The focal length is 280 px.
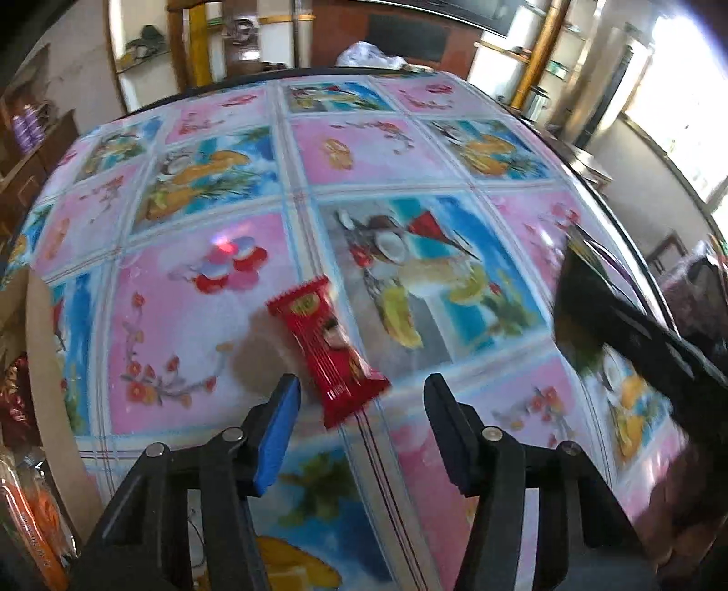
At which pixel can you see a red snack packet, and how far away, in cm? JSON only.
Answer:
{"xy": [330, 348], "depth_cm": 11.8}

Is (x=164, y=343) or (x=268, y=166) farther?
(x=268, y=166)

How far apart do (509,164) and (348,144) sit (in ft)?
0.583

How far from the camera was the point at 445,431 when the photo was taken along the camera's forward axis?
0.277ft

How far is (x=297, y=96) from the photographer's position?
280 millimetres

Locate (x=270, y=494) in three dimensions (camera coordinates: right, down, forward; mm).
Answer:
(-42, 85, 101)

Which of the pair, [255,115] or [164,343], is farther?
[255,115]

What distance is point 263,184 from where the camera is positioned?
0.188 metres

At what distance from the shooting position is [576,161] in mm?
1106

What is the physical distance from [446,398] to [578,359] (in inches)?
2.34

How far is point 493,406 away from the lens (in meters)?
0.133

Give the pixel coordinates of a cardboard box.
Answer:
[37, 346]

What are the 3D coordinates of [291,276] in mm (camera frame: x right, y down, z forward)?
(-40, -17, 153)

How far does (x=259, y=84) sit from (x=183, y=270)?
35.3cm

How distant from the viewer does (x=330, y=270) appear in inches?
6.22

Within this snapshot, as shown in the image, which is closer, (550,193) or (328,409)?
(328,409)

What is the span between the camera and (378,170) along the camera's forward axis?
0.692ft

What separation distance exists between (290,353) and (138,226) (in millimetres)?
165

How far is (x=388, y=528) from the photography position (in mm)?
99
